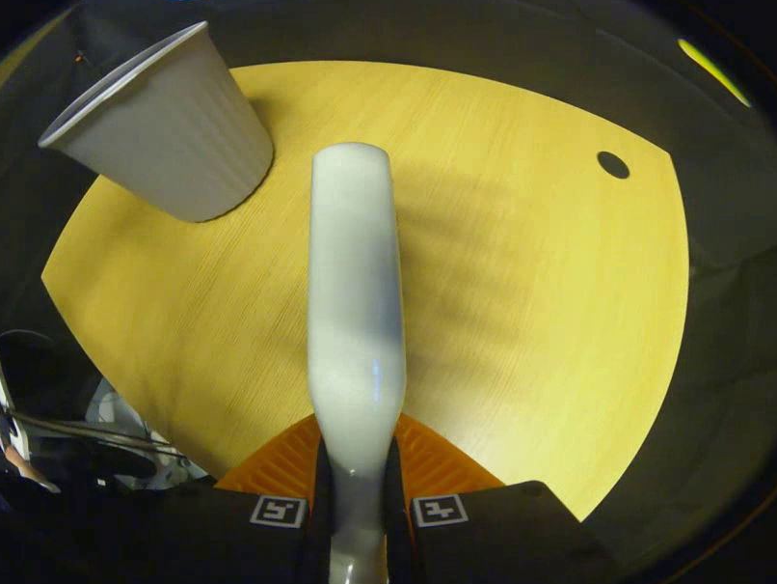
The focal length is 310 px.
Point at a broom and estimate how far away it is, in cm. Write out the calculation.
Position in the image: (357, 309)
Edge pixels: (307, 388), (404, 387)
Span in the image = √((404 - 307)² + (388 - 387)²) = 97 px
Actual span ≈ 3.0 cm
Distance from the camera = focal length × actual span / span in the image = 310 × 3.0 / 97 = 9.6 cm
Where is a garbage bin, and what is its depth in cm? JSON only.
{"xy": [165, 136], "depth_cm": 15.1}
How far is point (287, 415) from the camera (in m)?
0.208
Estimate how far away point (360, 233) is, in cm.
9.6
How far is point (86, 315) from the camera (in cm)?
29.3
